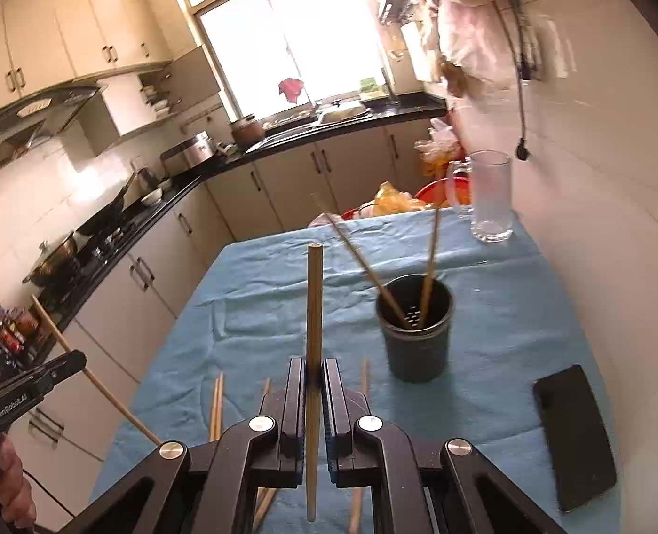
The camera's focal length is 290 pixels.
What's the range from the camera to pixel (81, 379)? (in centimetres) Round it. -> 68 centimetres
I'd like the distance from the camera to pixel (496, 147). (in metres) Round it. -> 0.74 metres
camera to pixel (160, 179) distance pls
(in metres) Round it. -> 1.72 metres
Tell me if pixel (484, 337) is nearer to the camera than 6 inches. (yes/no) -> no
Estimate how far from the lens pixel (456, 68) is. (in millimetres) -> 755 millimetres
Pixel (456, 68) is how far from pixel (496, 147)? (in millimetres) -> 322 millimetres
